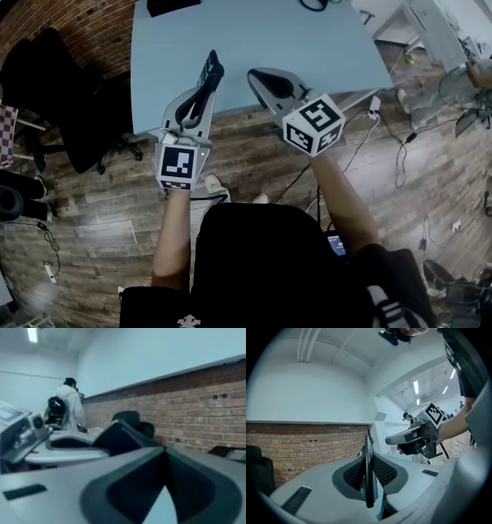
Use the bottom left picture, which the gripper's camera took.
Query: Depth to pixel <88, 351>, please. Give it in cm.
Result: 308.9
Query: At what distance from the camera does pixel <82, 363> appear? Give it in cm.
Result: 361.5
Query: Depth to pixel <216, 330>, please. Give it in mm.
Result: 536
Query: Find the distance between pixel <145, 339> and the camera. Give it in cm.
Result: 115.5
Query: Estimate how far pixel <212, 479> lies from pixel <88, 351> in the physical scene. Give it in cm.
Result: 365.5
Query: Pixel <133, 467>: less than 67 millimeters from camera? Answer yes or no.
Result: no
